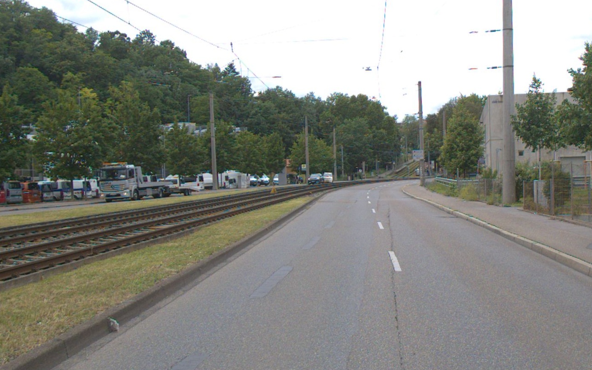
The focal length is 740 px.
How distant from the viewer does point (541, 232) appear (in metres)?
17.5

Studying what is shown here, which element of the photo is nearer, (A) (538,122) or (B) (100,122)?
(A) (538,122)

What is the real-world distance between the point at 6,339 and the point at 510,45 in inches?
1200

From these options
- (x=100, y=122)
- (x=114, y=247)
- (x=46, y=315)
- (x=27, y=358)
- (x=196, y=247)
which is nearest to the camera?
(x=27, y=358)

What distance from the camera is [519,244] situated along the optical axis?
15.9 m

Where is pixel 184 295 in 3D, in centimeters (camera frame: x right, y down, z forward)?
(-141, 134, 958)

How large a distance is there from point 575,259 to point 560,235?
4.29 meters

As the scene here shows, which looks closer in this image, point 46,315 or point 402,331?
point 402,331

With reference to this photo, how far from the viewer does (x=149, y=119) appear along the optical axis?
7045cm

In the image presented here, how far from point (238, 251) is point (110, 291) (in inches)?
205

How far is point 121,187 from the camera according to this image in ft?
181

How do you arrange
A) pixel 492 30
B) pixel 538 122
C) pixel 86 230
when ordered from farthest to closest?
pixel 492 30 > pixel 538 122 > pixel 86 230

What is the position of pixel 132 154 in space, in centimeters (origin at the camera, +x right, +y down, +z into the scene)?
(-1487, -272, 6932)

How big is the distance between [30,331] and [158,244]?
9465 mm

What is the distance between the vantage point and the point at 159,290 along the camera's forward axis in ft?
29.5

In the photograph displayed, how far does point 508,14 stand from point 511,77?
9.14ft

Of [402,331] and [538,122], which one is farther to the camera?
[538,122]

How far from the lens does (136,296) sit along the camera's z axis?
29.4 feet

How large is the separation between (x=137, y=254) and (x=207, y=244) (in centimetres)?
162

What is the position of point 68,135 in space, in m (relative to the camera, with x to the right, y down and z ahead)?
(-18.02, -3.76, 60.60)

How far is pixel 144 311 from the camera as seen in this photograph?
832 centimetres

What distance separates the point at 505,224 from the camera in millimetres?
20147

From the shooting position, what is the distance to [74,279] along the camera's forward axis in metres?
10.7
